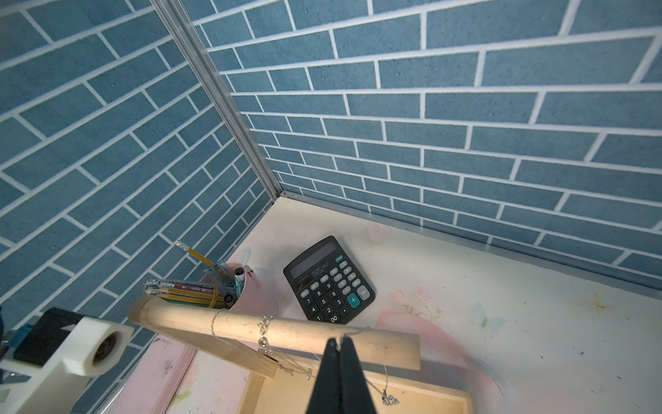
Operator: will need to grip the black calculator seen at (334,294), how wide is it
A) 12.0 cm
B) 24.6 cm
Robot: A
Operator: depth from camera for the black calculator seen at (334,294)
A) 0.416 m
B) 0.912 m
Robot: A
